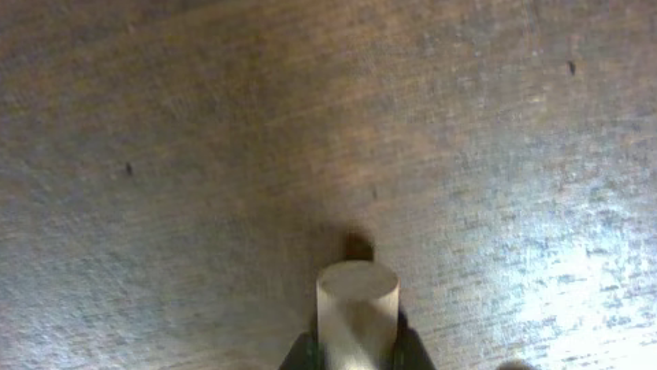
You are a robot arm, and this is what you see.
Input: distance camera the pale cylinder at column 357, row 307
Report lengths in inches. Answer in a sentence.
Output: Measured from the camera, the pale cylinder at column 357, row 307 is 3.0 in away.
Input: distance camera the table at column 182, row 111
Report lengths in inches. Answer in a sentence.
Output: Measured from the camera, the table at column 182, row 111 is 3.2 in away.
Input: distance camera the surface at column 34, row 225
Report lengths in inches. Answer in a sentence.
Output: Measured from the camera, the surface at column 34, row 225 is 3.5 in away.
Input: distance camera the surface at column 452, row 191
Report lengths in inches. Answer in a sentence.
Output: Measured from the camera, the surface at column 452, row 191 is 3.3 in away.
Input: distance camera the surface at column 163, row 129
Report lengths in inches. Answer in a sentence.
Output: Measured from the camera, the surface at column 163, row 129 is 3.3 in away.
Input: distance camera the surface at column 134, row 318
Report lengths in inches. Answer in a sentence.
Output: Measured from the camera, the surface at column 134, row 318 is 3.8 in away.
